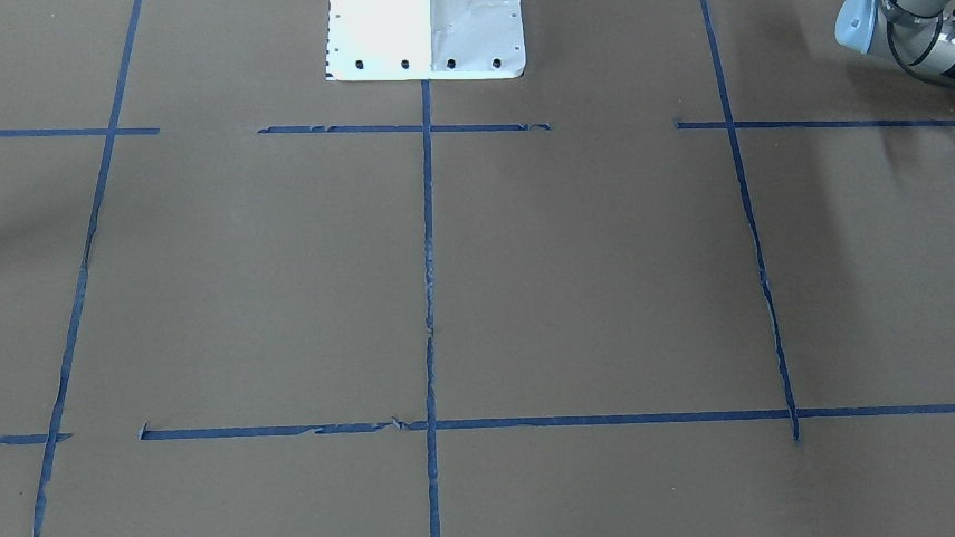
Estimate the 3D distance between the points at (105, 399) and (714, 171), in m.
0.779
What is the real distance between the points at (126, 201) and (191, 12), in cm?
31.4
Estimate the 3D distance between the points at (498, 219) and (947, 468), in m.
0.579
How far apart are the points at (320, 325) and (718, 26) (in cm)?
70.8
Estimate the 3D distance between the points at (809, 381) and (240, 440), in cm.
63.8
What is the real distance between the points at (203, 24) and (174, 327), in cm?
46.0
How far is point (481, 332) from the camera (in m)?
0.889
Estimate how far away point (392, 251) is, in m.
0.926
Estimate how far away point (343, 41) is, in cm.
103.3
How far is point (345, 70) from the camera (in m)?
1.016
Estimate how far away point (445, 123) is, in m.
1.007
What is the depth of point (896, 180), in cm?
100.5
